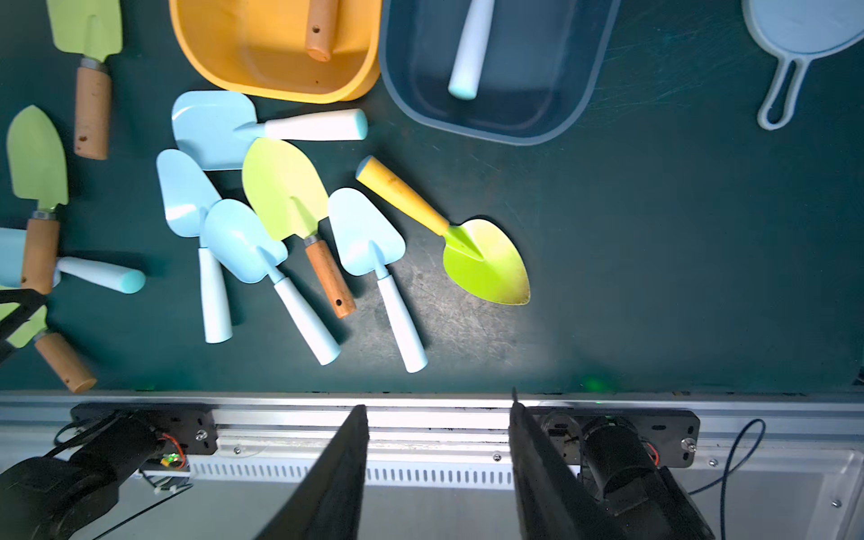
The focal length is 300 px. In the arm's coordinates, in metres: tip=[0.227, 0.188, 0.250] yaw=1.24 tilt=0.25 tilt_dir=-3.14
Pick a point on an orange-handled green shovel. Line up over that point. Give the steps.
Orange-handled green shovel: pixel (484, 265)
Going straight down, the gripper lands at: (456, 252)
Offset right in the picture ≈ 0.030 m
Offset up in the picture ≈ -0.012 m
Picture right, in the arm's axes = (cos(yaw), sin(yaw)) = (cos(1.24), sin(1.24)) = (0.325, 0.946)
Picture up, in the arm's axes = (-sin(yaw), cos(yaw)) = (-0.946, 0.325)
Move = offset right · picture right + offset up · picture up = 0.030 · (0.325, 0.946) + (-0.012) · (-0.946, 0.325) = (0.021, 0.024) m
New position = tip + move = (0.227, 0.188) + (0.021, 0.024) = (0.248, 0.212) m
Distance to move = √(0.021² + 0.024²) = 0.032 m
Lined up to begin with (within 0.02 m)? 0.032 ≥ 0.02, so no
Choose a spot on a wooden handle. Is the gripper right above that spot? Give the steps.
Wooden handle: pixel (319, 254)
Going straight down, the gripper lands at: (456, 252)
Offset right in the picture ≈ -0.143 m
Offset up in the picture ≈ -0.002 m
Picture right, in the arm's axes = (cos(yaw), sin(yaw)) = (cos(1.24), sin(1.24)) = (0.325, 0.946)
Picture up, in the arm's axes = (-sin(yaw), cos(yaw)) = (-0.946, 0.325)
Move = offset right · picture right + offset up · picture up = -0.143 · (0.325, 0.946) + (-0.002) · (-0.946, 0.325) = (-0.045, -0.136) m
New position = tip + move = (0.227, 0.188) + (-0.045, -0.136) = (0.182, 0.052) m
Distance to move = √((-0.045)² + (-0.136)²) = 0.143 m
Lined up (within 0.02 m)? 0.143 ≥ 0.02, so no
